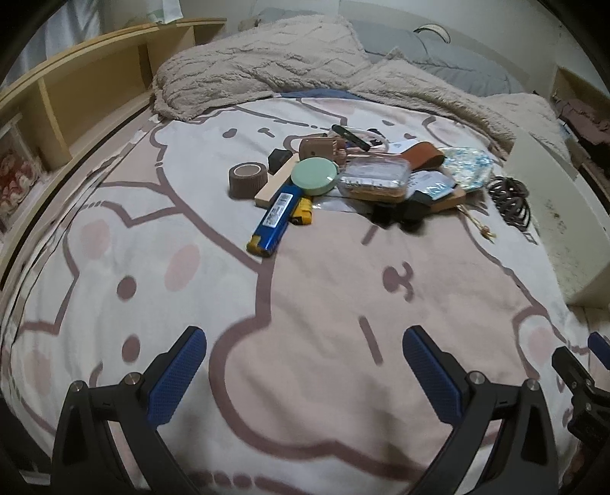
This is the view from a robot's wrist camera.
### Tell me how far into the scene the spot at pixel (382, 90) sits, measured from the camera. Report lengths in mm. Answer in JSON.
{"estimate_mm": 418}

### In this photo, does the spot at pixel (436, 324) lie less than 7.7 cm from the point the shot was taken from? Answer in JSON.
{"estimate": false}

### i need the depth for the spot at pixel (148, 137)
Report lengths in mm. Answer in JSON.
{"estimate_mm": 303}

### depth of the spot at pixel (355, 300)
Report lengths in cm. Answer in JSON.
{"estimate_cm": 17.4}

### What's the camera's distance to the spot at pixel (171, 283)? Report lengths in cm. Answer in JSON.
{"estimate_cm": 17.0}

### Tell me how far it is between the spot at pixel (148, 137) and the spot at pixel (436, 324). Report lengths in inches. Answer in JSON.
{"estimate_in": 19.1}

